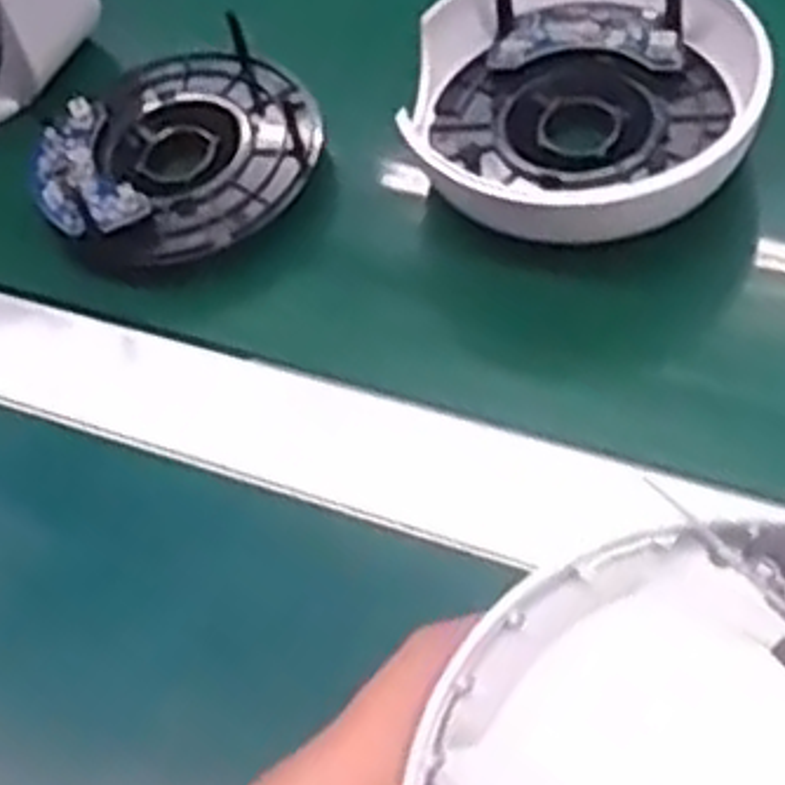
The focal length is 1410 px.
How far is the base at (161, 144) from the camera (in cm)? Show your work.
Opposite edges: (51, 230), (307, 92)
Real span: about 10.5 cm
Apparent span = sqrt((307 - 51)^2 + (230 - 92)^2) = 291 px
Distance from the camera = focal length * real span / apparent span = 1410 * 10.5 / 291 = 50.9 cm
